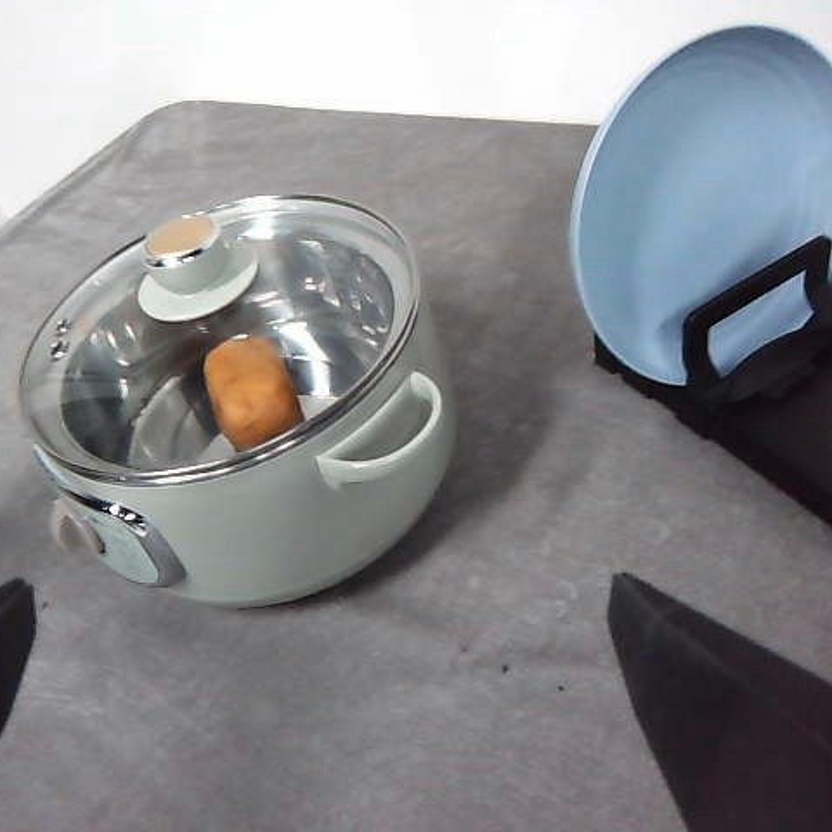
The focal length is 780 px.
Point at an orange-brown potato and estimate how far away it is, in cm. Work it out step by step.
Position in the image: (250, 390)
Endpoints: (213, 405), (286, 373)
Size in the image = √((286 − 213)² + (405 − 373)²) = 80 px
Actual size ≈ 4.8 cm
Depth = focal length × actual size / size in the image = 780 × 4.8 / 80 = 46.8 cm
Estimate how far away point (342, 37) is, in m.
0.86
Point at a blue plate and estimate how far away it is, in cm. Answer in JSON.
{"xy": [725, 160], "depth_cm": 46.3}
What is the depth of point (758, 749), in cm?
8.5
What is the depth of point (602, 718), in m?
0.38
